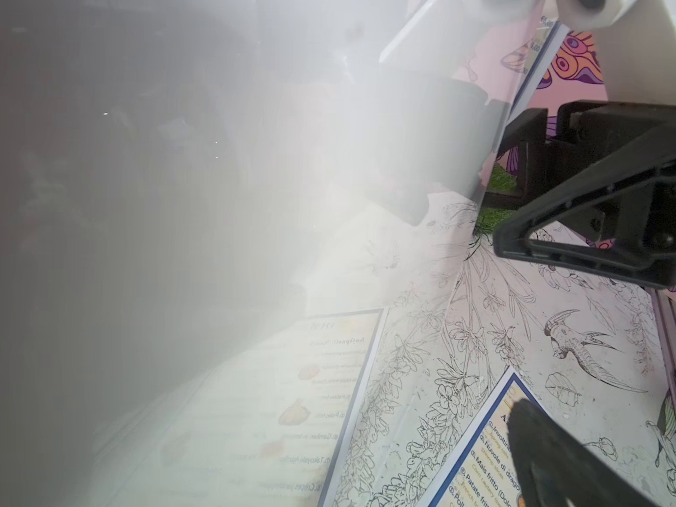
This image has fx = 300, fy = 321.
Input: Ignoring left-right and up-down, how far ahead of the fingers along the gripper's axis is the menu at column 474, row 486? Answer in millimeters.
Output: 63 millimeters.
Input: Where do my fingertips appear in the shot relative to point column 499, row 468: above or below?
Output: Above.
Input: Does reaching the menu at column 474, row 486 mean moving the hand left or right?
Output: Right.
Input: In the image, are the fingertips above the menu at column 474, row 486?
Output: Yes.
